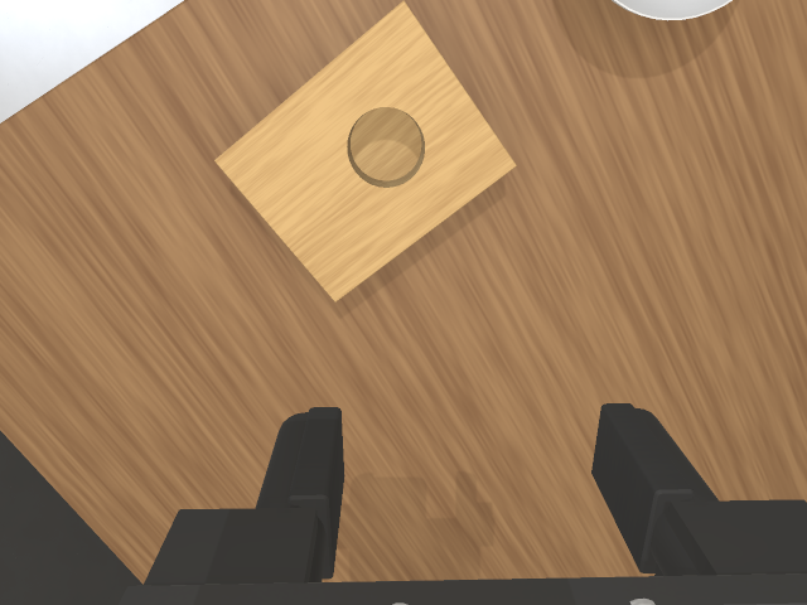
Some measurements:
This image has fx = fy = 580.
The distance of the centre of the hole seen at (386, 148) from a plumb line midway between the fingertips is 51 millimeters.
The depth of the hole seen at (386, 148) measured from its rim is 38 millimeters.
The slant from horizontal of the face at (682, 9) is 66 degrees.
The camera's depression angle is 71 degrees.
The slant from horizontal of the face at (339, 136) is 0 degrees.
